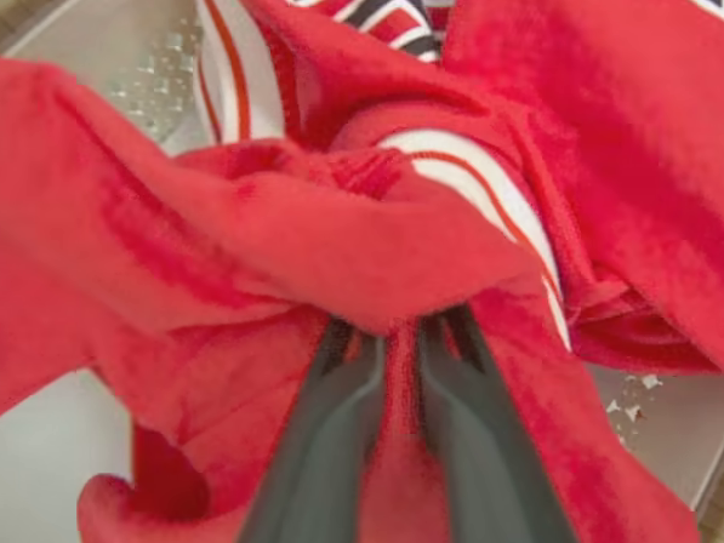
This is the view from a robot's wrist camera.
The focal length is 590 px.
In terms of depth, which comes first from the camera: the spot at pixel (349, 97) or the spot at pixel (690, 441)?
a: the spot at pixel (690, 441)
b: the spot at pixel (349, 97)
b
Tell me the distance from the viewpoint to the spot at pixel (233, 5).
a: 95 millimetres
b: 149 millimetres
b
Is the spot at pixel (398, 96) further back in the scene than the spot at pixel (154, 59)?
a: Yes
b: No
b
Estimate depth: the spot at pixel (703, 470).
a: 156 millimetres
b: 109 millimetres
a
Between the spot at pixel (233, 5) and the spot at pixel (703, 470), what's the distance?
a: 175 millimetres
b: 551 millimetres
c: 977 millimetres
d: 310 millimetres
a
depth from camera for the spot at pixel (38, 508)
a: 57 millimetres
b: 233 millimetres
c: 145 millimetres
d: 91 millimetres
b
